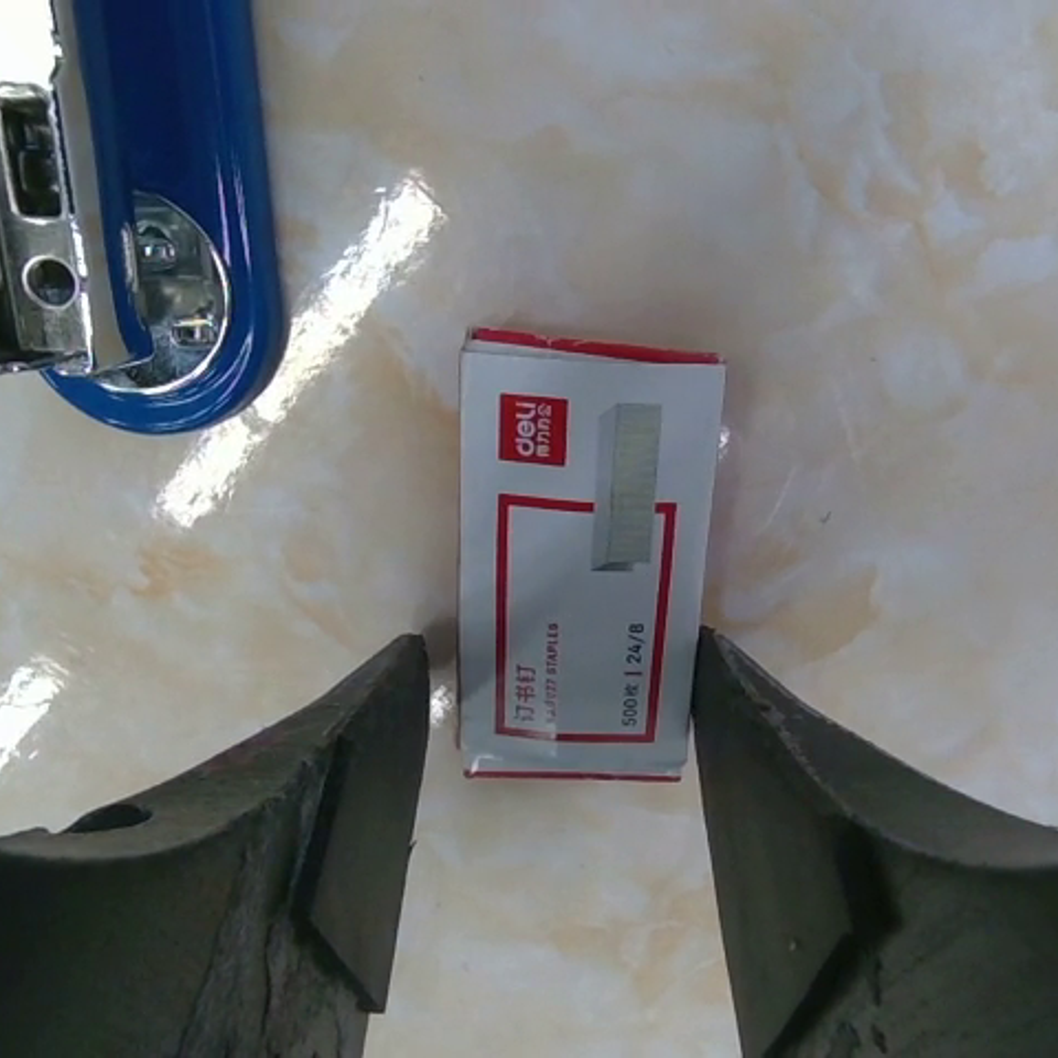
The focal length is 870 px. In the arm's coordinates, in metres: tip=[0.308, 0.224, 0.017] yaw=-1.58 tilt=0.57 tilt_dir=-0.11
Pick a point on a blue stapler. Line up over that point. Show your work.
Blue stapler: at (91, 144)
Spot straight below the gripper: (562, 653)
Offset right in the image ≈ -0.056 m
Offset up in the image ≈ 0.076 m
Image right, in the arm's axes = (cos(yaw), sin(yaw)) = (cos(-1.58), sin(-1.58)) = (-0.009, -1.000)
Image up, in the arm's axes = (-sin(yaw), cos(yaw)) = (1.000, -0.009)
Move = offset right × image right + offset up × image up = -0.056 × (-0.009, -1.000) + 0.076 × (1.000, -0.009) = (0.077, 0.055) m
Target = tip + move = (0.308, 0.224) + (0.077, 0.055) = (0.385, 0.279) m
Distance to move = √(0.077² + 0.055²) = 0.095 m
Lined up already (within 0.02 m)? 0.095 ≥ 0.02, so no
